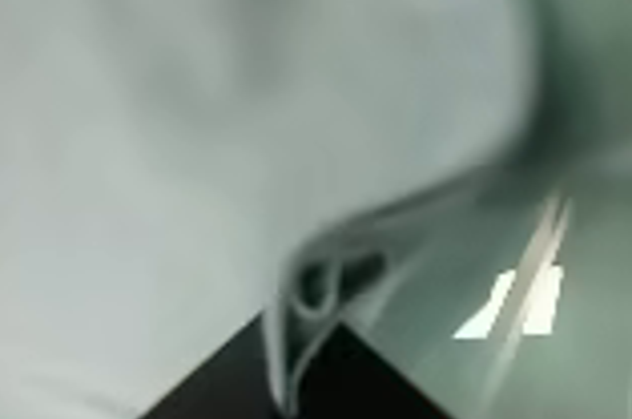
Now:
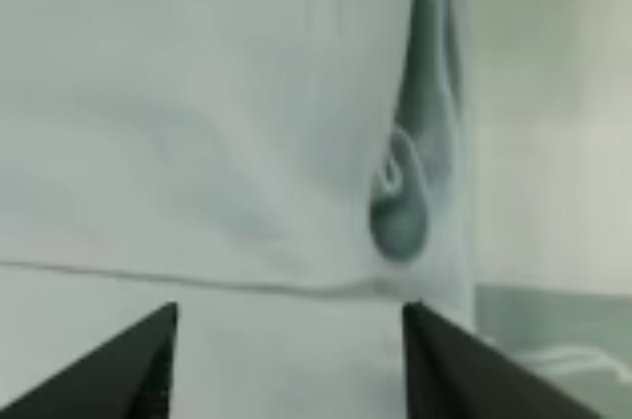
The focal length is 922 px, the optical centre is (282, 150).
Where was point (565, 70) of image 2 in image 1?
out of view
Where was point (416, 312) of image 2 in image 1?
on the gripper
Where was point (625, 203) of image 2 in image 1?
out of view
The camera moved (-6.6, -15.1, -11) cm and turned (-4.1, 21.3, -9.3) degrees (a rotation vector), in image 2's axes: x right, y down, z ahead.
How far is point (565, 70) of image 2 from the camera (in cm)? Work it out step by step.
Match in image 1: out of view, so can't triangulate
Depth ≈ 18.0 cm
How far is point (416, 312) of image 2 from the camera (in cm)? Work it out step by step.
Match in image 1: it moves with the camera, so can't triangulate
Depth ≈ 19.0 cm
